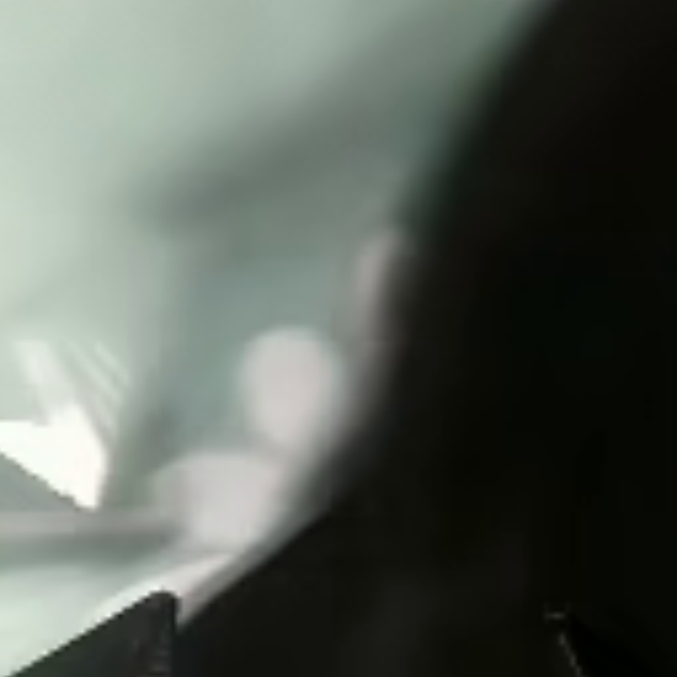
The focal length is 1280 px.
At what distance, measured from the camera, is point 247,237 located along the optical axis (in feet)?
0.52

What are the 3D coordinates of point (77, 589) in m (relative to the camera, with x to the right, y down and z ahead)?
(-0.036, 0.034, 0.174)

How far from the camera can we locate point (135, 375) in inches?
6.29

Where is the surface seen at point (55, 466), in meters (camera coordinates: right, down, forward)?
(-0.035, 0.016, 0.160)

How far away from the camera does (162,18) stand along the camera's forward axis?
0.14 meters

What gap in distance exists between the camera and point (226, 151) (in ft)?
0.49

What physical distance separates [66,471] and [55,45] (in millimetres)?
55

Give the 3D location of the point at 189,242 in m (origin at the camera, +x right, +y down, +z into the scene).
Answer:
(-0.018, -0.011, 0.153)

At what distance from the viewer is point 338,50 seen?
152 mm

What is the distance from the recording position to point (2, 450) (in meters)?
0.15

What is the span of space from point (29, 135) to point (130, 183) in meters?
0.01

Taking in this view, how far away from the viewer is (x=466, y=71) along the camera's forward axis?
0.17 m

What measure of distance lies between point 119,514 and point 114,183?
5.0 centimetres

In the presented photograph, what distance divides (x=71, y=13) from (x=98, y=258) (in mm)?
29

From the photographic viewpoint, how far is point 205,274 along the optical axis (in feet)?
0.52

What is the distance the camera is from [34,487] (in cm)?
15.9

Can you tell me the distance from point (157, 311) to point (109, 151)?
23 millimetres

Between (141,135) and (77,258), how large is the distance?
1.6 centimetres
